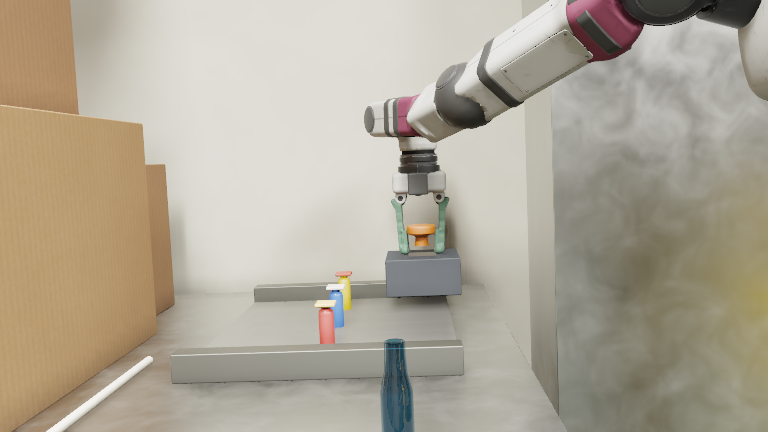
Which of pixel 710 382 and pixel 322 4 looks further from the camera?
pixel 322 4

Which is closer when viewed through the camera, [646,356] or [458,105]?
[458,105]

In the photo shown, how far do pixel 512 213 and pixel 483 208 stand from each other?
5.7 cm

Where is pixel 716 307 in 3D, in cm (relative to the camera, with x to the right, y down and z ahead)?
(50.3, 13.8, 106.1)

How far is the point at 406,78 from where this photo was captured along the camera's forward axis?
1.349 m

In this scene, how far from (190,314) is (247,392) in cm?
46.6

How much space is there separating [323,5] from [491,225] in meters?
0.533

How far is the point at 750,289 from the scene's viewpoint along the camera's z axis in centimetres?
105.7

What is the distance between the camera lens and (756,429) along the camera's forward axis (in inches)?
42.27

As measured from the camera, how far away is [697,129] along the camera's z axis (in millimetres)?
1041

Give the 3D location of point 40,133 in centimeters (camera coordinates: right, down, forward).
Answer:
(-37.2, -8.9, 75.9)

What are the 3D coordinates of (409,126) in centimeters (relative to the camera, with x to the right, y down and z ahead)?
(3.6, -12.6, 99.0)

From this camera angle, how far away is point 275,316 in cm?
112.1

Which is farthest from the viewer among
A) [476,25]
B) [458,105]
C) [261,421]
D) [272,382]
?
[476,25]

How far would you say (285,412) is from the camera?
70.7 cm

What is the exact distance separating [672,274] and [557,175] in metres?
0.230

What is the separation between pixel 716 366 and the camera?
1.068 m

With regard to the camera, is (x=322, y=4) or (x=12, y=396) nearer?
(x=12, y=396)

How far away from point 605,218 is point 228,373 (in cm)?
59.7

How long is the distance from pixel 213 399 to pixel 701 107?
0.797 meters

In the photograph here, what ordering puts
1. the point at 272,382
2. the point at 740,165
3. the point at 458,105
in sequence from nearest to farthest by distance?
the point at 272,382
the point at 458,105
the point at 740,165

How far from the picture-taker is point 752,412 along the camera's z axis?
3.516 feet

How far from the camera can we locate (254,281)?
1393 millimetres
